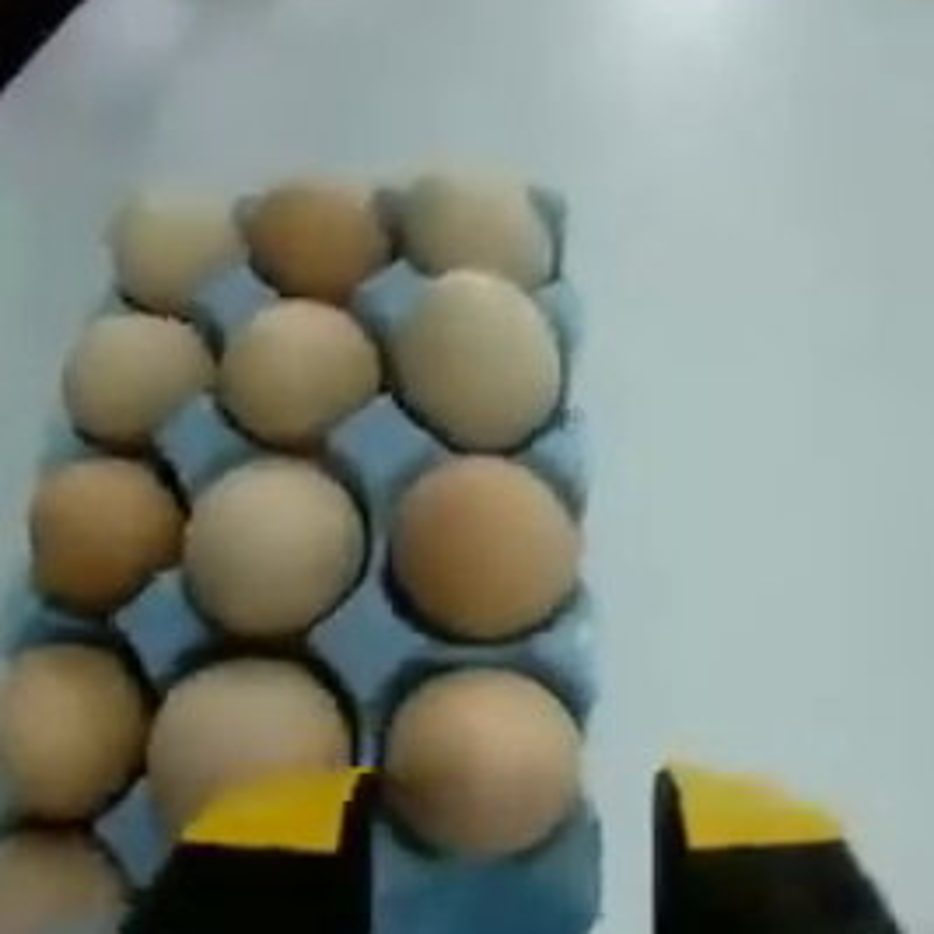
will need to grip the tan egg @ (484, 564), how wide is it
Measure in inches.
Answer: approx. 1.5 in
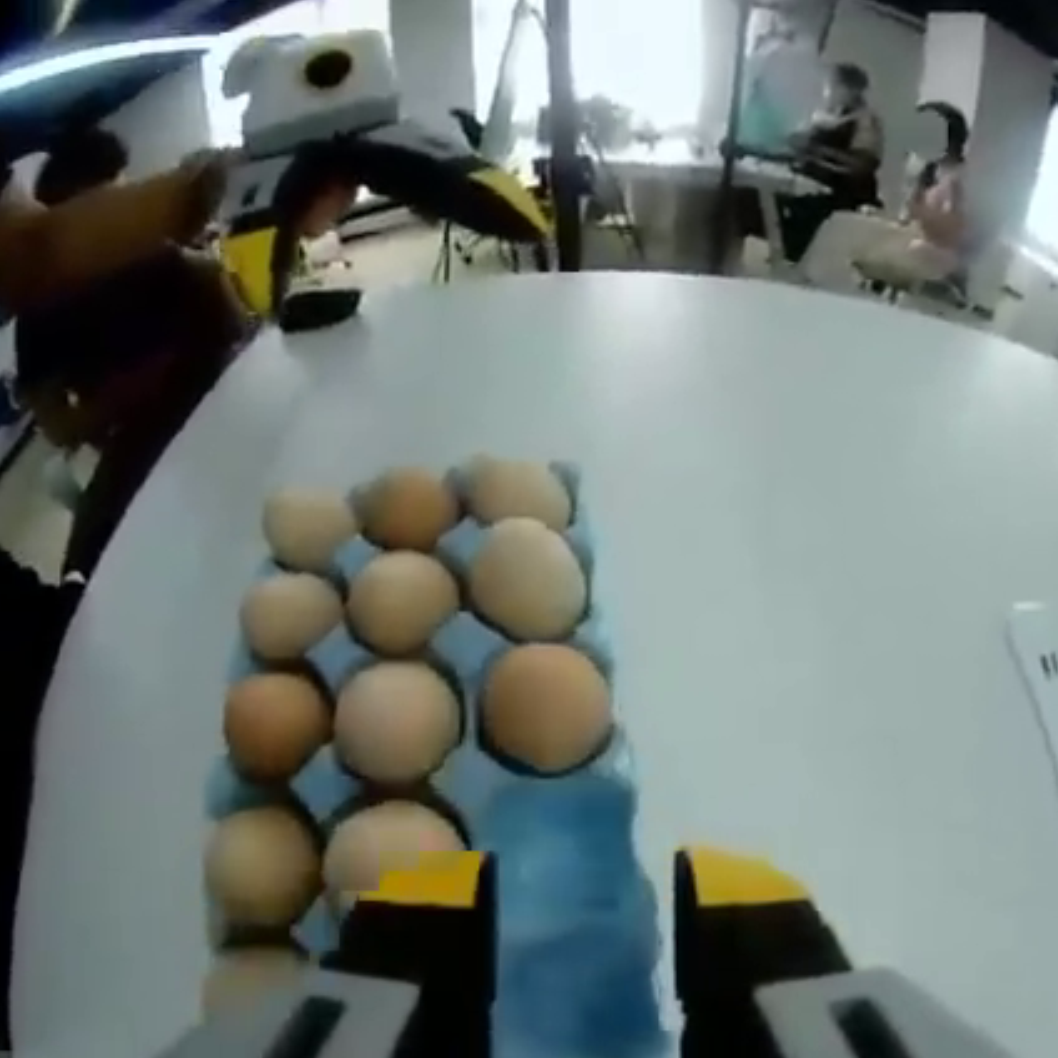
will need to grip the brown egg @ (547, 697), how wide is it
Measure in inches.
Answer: approx. 1.5 in
